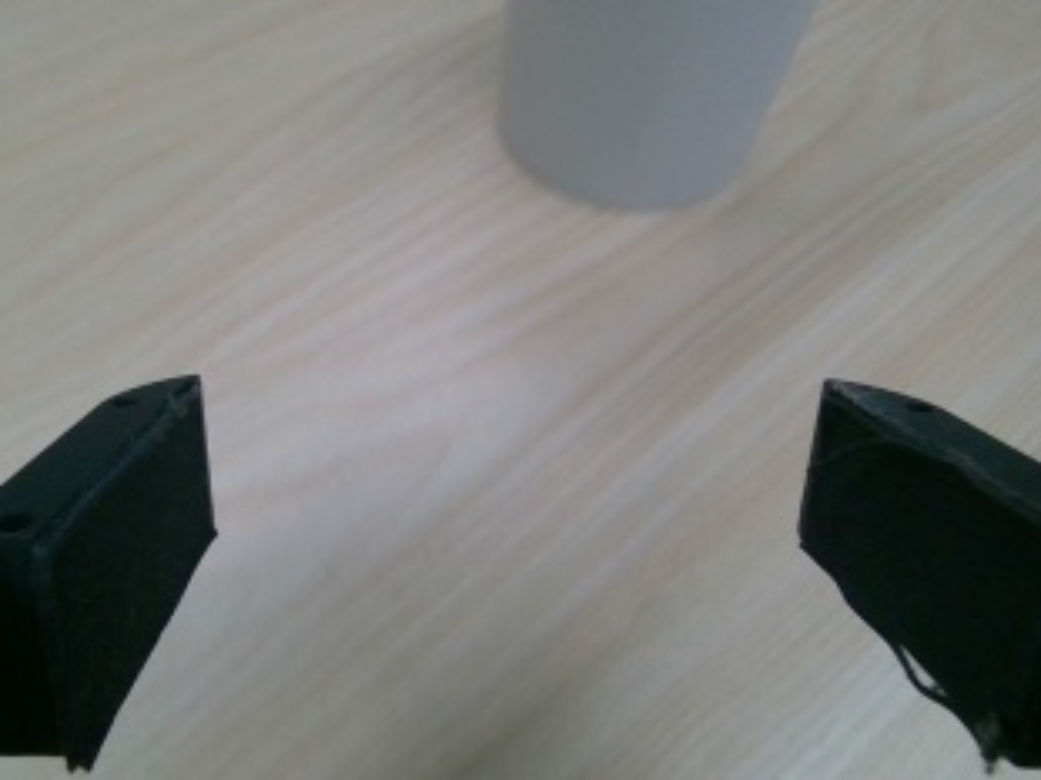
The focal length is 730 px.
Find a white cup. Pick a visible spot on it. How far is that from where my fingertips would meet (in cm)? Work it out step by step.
Where the fingertips would meet: at (504, 427), depth: about 11.4 cm
White cup: at (647, 55), depth: about 17.9 cm
Forward = object depth - fingertip depth = 17.9 - 11.4 = 6.5 cm
Right of the fingertips: about 4.1 cm
Down from the fingertips: about -8.8 cm
Distance = sqrt(forward^2 + right^2 + down^2) = sqrt(6.5^2 + 4.1^2 + (-8.8)^2) = 11.7 cm
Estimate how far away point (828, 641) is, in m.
0.151
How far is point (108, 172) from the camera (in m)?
0.229
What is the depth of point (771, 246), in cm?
21.1
